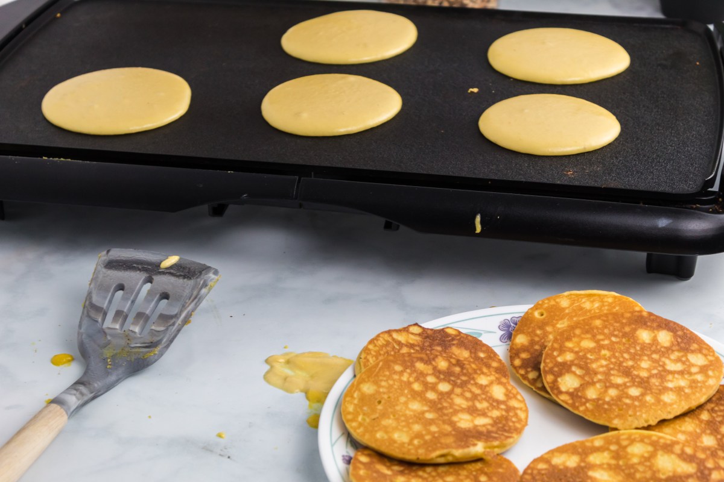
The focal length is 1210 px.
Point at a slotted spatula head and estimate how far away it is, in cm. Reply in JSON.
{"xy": [133, 316], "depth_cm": 84.1}
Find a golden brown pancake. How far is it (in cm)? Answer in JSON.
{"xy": [433, 409], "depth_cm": 69.7}
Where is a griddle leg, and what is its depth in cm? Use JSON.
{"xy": [671, 264], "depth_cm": 87.4}
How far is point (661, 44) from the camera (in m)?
1.101
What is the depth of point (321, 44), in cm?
109.4
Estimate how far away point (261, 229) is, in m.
0.962
